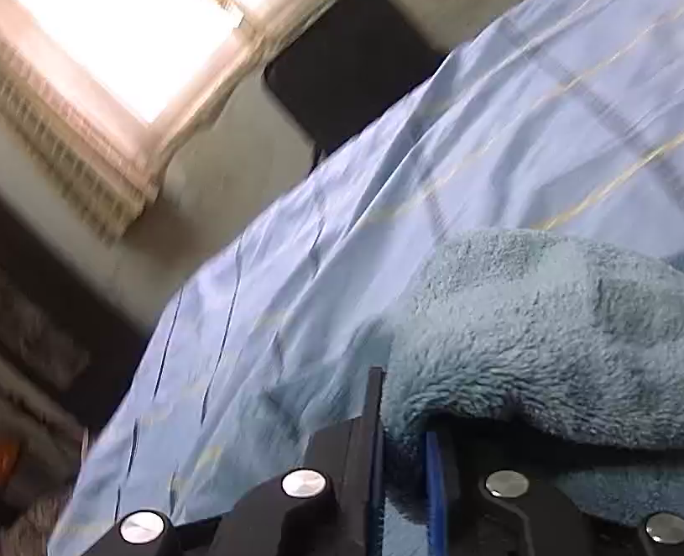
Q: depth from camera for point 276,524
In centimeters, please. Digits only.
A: 7.3
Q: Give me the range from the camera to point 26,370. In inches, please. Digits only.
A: 73.2
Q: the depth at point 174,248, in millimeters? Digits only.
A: 1696
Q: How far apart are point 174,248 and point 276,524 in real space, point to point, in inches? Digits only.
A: 67.8
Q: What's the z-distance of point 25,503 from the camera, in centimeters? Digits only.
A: 261.0
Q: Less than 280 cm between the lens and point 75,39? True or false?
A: True
